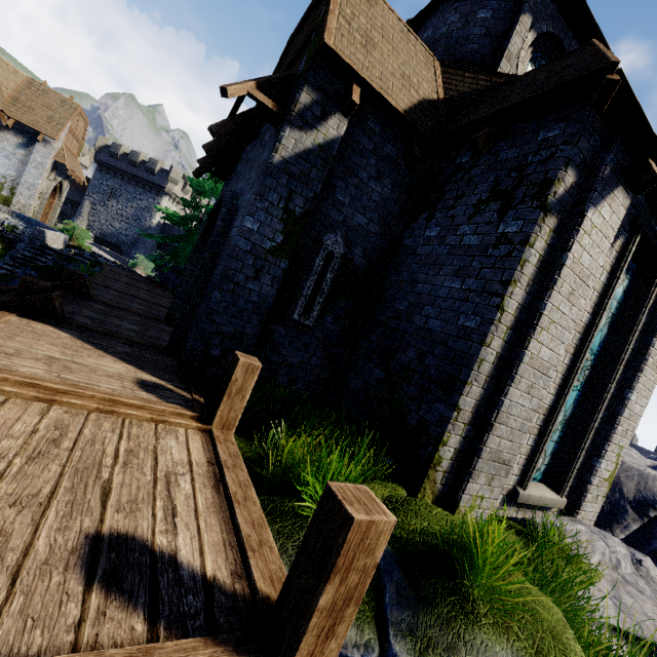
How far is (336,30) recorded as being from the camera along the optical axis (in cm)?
551

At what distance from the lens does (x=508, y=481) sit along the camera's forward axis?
18.2ft

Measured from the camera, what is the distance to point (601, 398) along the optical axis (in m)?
6.30

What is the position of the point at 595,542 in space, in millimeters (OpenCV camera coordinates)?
(4630, 3706, 5688)

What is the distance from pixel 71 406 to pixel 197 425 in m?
1.40

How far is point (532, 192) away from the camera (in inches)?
185

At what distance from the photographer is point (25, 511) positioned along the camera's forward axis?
227 centimetres

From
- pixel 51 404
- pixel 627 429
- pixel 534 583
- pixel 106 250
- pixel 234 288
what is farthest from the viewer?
pixel 106 250

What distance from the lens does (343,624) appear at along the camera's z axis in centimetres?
194

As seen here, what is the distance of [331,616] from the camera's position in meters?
1.87

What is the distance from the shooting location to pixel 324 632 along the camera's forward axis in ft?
6.17

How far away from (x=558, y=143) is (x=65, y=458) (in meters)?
6.92

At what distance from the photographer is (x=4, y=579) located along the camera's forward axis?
1834mm

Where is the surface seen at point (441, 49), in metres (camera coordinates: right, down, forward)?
(3.12, -7.68, 9.05)

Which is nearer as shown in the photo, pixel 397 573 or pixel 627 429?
pixel 397 573

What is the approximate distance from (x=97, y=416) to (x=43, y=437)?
694mm

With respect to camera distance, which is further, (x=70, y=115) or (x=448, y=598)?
(x=70, y=115)

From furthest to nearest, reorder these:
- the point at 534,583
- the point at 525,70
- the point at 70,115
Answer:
the point at 70,115
the point at 525,70
the point at 534,583

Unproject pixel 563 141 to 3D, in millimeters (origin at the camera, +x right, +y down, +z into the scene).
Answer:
(3261, -2604, 4566)

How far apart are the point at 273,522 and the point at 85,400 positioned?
8.38 ft

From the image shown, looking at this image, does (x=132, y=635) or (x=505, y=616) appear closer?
(x=132, y=635)

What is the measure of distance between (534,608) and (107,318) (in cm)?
860

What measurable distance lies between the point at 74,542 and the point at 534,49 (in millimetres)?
13373
